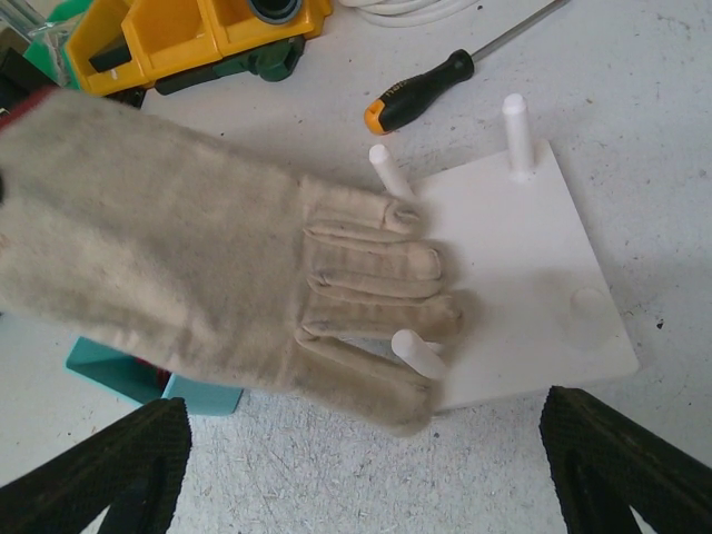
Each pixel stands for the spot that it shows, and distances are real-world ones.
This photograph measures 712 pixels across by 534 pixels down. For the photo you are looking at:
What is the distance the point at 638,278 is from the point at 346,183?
219mm

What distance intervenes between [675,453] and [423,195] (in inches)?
10.08

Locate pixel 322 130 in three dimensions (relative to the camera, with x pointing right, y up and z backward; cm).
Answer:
(-2.9, 12.6, -40.3)

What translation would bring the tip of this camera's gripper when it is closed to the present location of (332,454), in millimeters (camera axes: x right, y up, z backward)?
(-14, -84, -170)

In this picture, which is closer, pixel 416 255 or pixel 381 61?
pixel 416 255

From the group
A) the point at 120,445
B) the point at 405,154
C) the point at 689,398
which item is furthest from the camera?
the point at 405,154

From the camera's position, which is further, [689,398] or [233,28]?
[233,28]

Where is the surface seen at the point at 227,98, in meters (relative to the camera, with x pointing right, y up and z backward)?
(-0.145, 0.193, -0.497)

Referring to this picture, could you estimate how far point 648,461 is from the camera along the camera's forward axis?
6.0 cm

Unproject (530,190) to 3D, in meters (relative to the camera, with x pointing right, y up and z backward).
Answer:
(0.114, 0.048, -0.278)

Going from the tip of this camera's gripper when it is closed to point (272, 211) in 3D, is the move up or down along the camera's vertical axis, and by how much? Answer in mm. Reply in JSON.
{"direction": "up", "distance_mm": 66}

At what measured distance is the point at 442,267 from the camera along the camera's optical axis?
265 millimetres

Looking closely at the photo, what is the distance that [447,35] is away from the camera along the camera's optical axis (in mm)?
392

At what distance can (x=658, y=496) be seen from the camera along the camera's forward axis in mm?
58

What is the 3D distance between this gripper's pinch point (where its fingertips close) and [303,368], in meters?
0.13

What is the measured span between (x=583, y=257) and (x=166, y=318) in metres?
0.23

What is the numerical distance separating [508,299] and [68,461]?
0.751 ft

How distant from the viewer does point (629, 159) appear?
272mm

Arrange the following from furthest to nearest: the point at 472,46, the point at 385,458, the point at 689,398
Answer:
the point at 472,46 > the point at 385,458 > the point at 689,398

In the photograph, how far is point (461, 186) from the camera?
0.982 feet

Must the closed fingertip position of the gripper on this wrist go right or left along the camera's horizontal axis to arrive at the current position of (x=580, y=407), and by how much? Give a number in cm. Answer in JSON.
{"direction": "right", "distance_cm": 4.1}

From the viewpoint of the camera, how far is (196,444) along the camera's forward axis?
0.31 m

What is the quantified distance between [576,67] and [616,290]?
0.596 ft

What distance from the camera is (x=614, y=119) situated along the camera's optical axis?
28.9 cm

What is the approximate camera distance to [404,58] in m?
0.40

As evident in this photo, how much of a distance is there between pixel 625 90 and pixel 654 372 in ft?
0.64

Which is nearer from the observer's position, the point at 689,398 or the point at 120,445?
the point at 120,445
